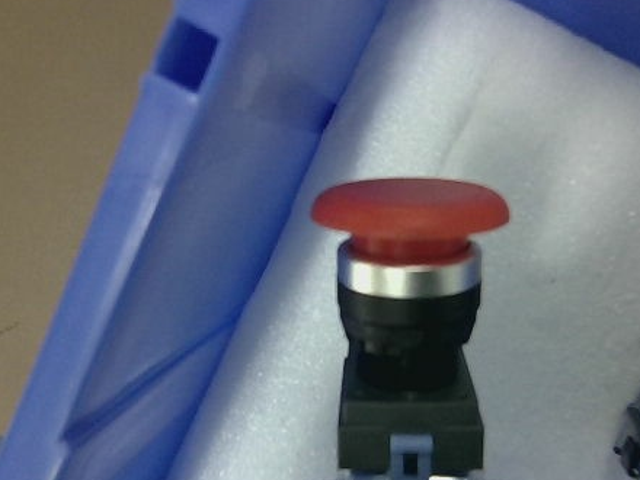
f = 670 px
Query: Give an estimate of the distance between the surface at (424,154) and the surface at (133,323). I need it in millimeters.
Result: 133
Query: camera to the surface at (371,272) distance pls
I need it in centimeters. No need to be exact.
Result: 14
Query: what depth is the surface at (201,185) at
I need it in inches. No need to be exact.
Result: 6
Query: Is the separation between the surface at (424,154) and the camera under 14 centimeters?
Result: no
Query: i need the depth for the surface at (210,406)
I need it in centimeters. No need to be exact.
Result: 28
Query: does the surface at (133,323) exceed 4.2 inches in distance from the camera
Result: yes
